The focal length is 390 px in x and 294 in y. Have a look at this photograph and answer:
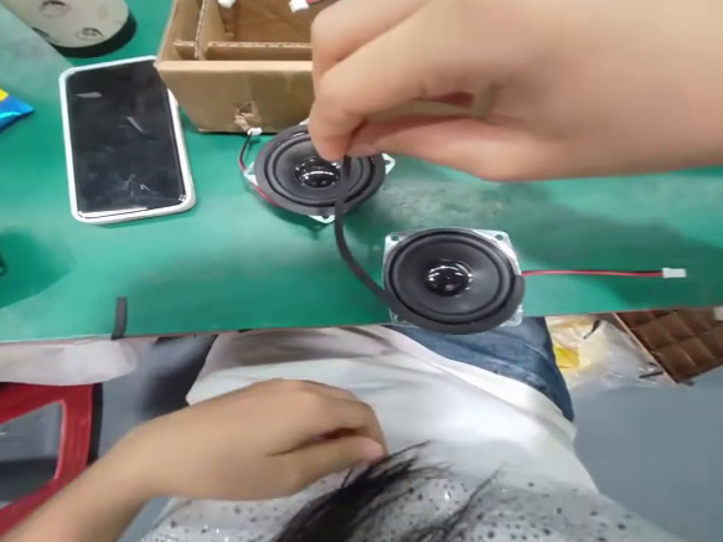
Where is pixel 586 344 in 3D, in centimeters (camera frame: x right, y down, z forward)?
(43.0, 18.0, 85.2)

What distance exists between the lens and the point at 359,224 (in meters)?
0.234

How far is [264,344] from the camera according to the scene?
36.2cm

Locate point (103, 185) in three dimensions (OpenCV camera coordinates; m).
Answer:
(-0.157, -0.068, 0.209)

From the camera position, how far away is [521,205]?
0.246 meters

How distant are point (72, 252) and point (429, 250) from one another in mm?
213

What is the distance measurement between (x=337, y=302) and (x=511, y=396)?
0.704ft

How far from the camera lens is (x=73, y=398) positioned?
2.646ft

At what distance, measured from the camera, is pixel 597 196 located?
249mm

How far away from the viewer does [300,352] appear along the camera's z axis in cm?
35.8

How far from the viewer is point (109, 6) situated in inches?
7.83

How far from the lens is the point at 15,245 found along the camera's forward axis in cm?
21.4

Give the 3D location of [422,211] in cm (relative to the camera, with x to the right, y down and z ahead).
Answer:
(3.6, -4.9, 23.8)

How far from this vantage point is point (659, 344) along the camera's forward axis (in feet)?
3.310
